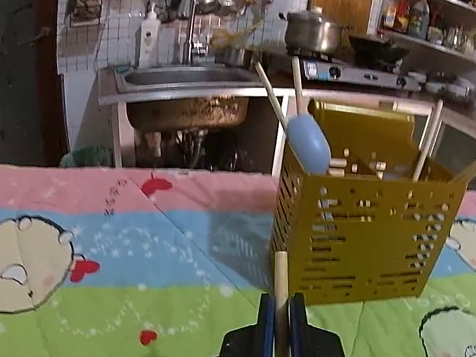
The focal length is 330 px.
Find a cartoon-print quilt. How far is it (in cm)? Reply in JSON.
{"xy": [42, 286], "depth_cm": 24.2}
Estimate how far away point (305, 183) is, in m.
0.225
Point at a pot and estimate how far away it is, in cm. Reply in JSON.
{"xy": [308, 31], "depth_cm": 118.4}
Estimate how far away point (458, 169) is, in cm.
148.8
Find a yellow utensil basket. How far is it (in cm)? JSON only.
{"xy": [365, 233], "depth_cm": 25.8}
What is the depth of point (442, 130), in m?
1.512
